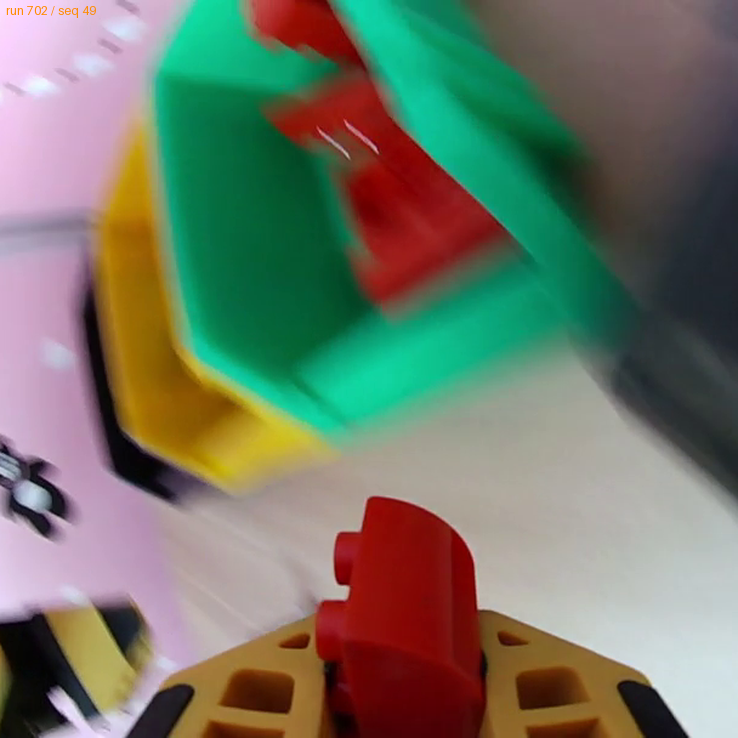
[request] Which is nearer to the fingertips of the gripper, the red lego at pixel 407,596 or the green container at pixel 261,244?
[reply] The red lego.
